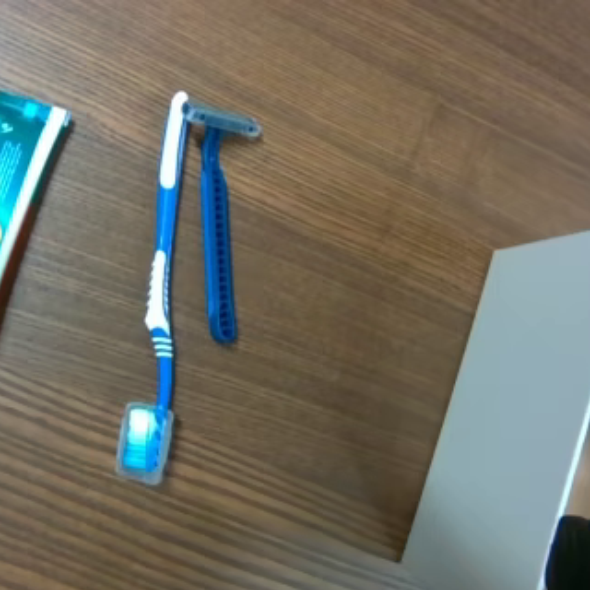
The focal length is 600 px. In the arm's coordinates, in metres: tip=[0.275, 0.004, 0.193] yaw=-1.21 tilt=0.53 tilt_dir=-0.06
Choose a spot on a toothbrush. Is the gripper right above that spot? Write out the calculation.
Toothbrush: at (146, 430)
Where the gripper would land: (164, 413)
Error right in the image ≈ -0.009 m
Error up in the image ≈ -0.009 m
Image right, in the arm's axes = (cos(yaw), sin(yaw)) = (cos(-1.21), sin(-1.21)) = (0.353, -0.936)
Image up, in the arm's axes = (-sin(yaw), cos(yaw)) = (0.936, 0.353)
Move = error right × image right + error up × image up = -0.009 × (0.353, -0.936) + (-0.009) × (0.936, 0.353) = (-0.012, 0.005) m
Target = tip + move = (0.275, 0.004) + (-0.012, 0.005) = (0.263, 0.009) m
Distance to move = √((-0.012)² + 0.005²) = 0.013 m
Lined up (within 0.02 m)? 0.013 < 0.02, so yes
